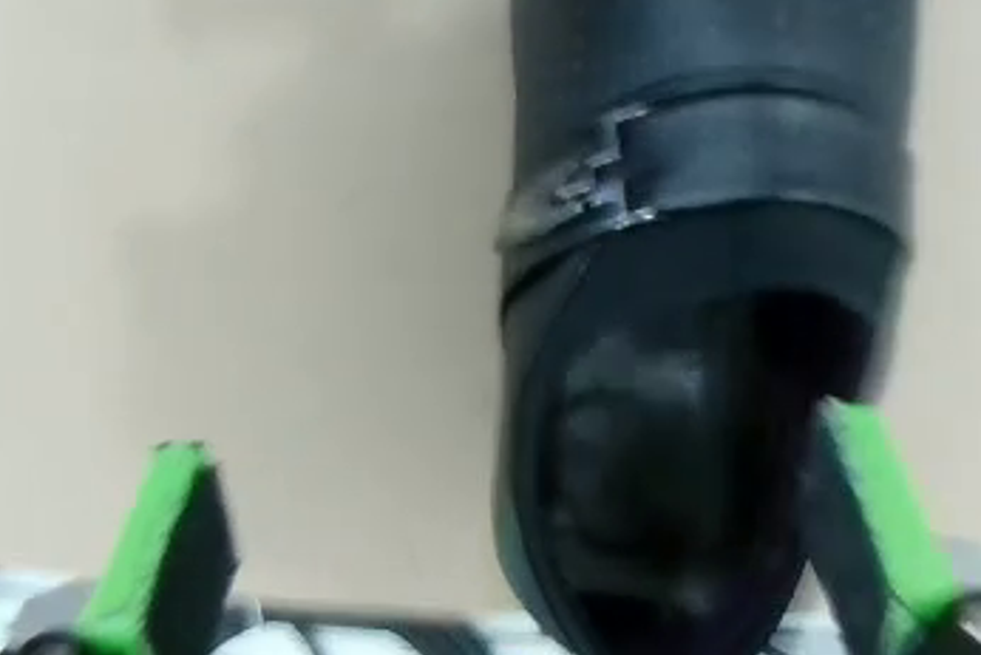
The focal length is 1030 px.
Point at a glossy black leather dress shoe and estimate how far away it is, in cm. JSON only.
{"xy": [704, 239], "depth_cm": 18.2}
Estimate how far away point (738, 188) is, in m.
0.181
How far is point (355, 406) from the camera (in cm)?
28.5
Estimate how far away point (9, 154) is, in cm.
26.2
